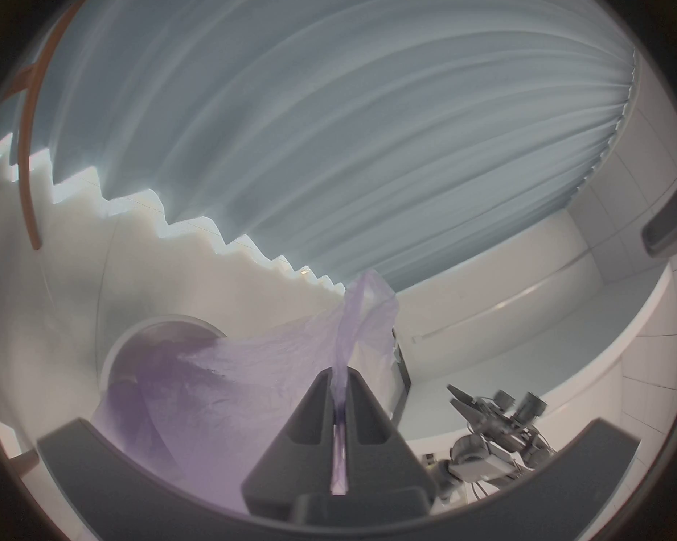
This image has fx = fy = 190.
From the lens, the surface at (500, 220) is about 109.0 cm away.
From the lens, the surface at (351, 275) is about 127.3 cm away.
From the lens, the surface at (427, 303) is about 193.2 cm away.
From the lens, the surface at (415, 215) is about 84.8 cm away.
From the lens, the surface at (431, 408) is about 117.4 cm away.
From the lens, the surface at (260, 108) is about 28.1 cm away.
